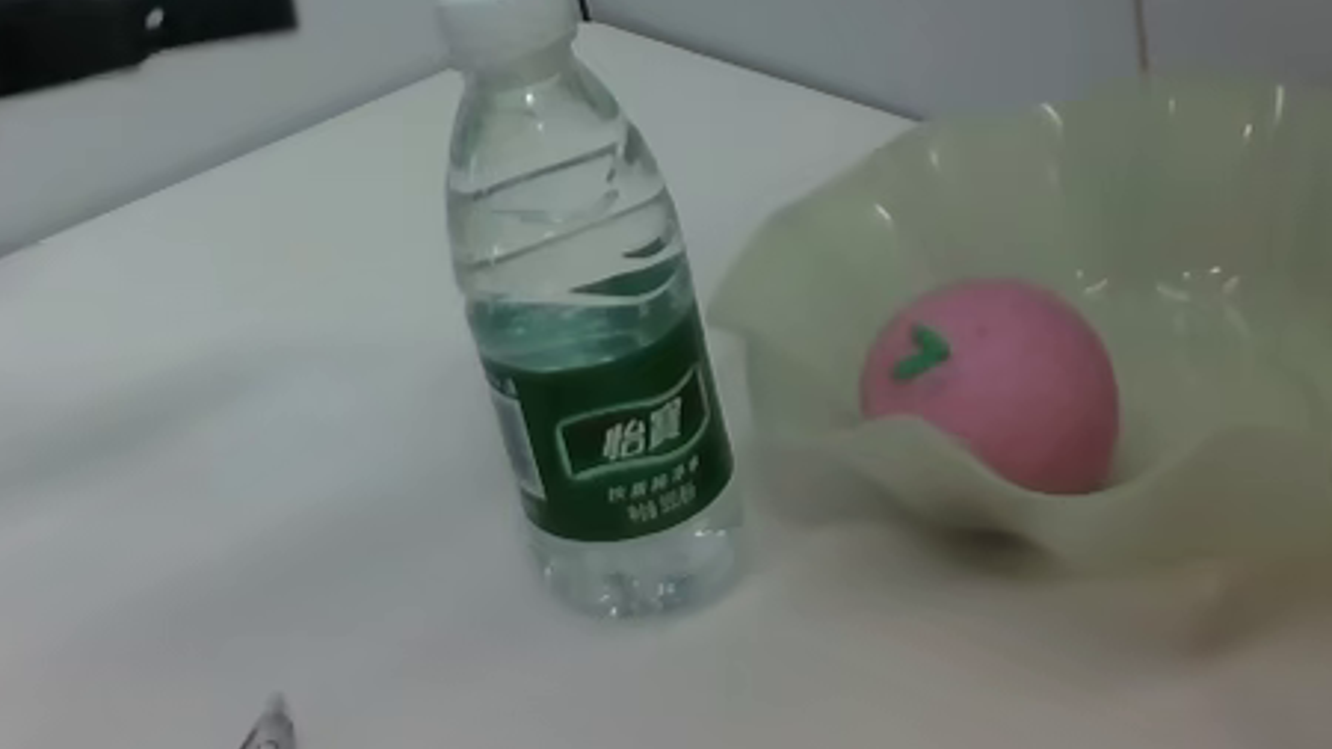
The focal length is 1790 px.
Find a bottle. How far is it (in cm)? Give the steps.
Pixel: (563, 223)
Opposite edges: (469, 314), (684, 260)
Size in the image = sqrt((684 - 469)**2 + (314 - 260)**2) = 222 px
True size ~ 5.7 cm
Depth = focal length * true size / size in the image = 1790 * 5.7 / 222 = 46.0 cm
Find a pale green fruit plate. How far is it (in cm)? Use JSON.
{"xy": [1176, 202], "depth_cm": 55.6}
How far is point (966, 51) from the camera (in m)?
0.69
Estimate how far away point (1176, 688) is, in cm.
41.7
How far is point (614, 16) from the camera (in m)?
0.95
